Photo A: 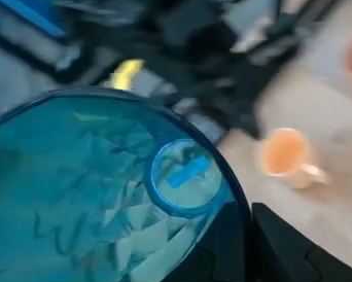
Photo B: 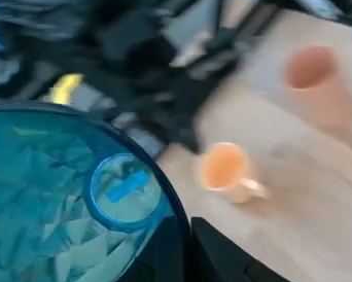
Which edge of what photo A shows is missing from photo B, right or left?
Left.

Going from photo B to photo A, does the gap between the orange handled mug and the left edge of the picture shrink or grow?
Grow.

